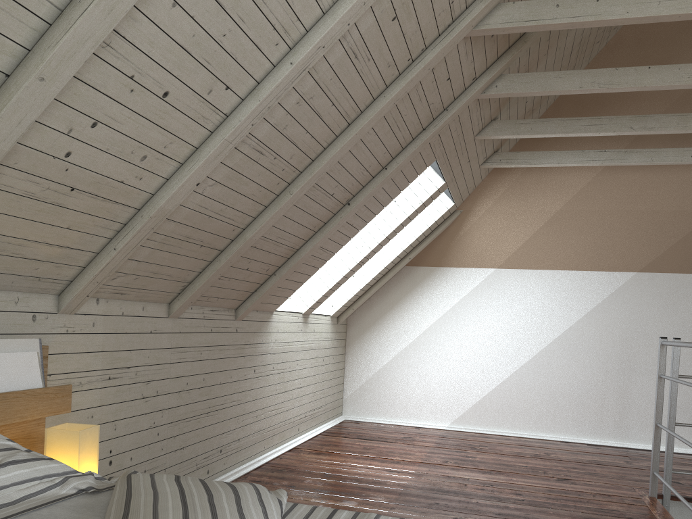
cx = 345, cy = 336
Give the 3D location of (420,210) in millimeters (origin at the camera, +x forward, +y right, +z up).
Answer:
(3772, 474, 801)

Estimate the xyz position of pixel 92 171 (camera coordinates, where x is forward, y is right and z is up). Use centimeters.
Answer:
(145, -62, 40)

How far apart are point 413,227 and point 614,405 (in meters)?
2.00

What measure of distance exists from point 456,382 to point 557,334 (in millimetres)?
850

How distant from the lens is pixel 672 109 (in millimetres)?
3680

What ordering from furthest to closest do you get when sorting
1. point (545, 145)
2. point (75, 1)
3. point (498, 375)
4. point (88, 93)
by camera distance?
point (498, 375)
point (545, 145)
point (88, 93)
point (75, 1)

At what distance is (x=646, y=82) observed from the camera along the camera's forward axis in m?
2.51

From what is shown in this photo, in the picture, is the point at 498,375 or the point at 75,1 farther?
the point at 498,375

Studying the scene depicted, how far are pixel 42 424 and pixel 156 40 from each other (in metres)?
1.03

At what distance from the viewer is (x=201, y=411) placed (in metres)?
2.67

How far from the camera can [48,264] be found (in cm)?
163

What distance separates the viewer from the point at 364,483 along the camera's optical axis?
9.93 feet

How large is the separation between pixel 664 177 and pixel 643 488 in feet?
6.77

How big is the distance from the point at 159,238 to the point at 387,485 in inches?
68.3

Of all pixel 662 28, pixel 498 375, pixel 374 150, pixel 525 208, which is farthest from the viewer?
pixel 498 375

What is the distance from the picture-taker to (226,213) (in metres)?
2.08

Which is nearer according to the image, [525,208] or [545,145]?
[545,145]

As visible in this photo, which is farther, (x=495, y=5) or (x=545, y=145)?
(x=545, y=145)

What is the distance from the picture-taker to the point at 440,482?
313 centimetres

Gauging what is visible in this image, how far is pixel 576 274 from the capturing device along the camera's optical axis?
14.7ft

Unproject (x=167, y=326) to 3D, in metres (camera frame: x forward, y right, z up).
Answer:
(2.36, -0.71, 0.04)

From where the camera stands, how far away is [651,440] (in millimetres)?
4361

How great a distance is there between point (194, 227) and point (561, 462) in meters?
2.83
